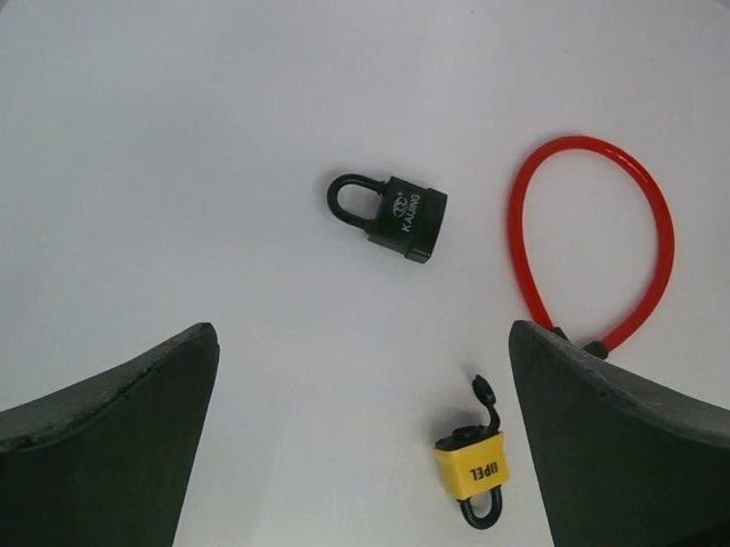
- Give the depth of the yellow padlock seen at (x=476, y=467) relative to the camera.
- I'd say 0.326 m.
- Is the separation between the point at (x=181, y=475) and the camera under 0.05 m?
- No
- Looking at this photo, what's the depth of the point at (x=699, y=278)?
- About 0.456 m.
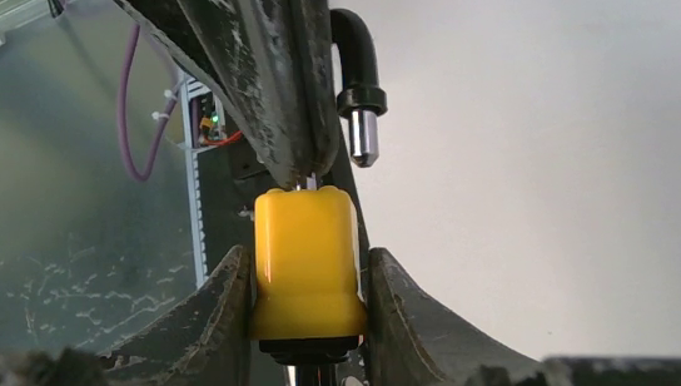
- Give the depth of the point at (x=332, y=99) relative to the camera.
- I'd say 0.108 m.
- Is the separation between the black shackle seen at (x=352, y=64) and the camera under 0.25 m?
- Yes
- Looking at this photo, what's the depth of the point at (x=602, y=128)?
- About 0.423 m.
